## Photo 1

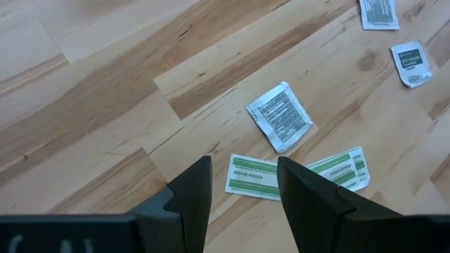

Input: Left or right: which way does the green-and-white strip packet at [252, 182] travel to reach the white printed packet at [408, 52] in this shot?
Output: right
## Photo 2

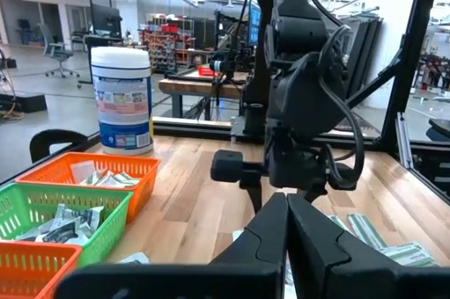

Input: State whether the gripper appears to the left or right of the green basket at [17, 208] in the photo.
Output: right
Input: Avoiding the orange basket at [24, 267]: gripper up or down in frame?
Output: up
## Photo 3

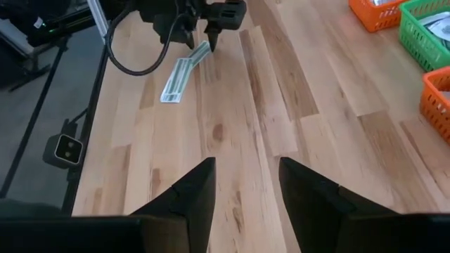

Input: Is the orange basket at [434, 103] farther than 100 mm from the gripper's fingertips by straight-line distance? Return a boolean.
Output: true
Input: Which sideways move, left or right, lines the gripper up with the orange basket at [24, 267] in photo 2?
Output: left
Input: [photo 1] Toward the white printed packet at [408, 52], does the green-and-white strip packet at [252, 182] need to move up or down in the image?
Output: up
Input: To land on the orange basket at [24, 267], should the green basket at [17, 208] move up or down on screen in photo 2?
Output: down
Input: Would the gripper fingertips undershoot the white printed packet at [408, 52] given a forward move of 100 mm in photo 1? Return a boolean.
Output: true
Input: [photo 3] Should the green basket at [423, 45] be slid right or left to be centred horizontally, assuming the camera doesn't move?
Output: left
